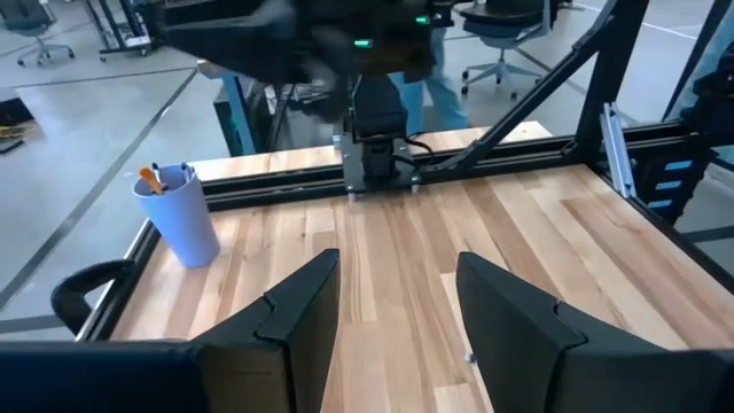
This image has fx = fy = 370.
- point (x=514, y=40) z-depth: 3.0 meters.
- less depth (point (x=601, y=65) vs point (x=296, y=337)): Point (x=296, y=337).
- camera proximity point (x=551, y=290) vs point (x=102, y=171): Point (x=551, y=290).
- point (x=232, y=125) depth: 2.0 meters.
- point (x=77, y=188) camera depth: 2.4 meters.
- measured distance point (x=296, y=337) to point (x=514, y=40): 3.5 meters.
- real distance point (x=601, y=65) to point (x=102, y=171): 2.9 meters.
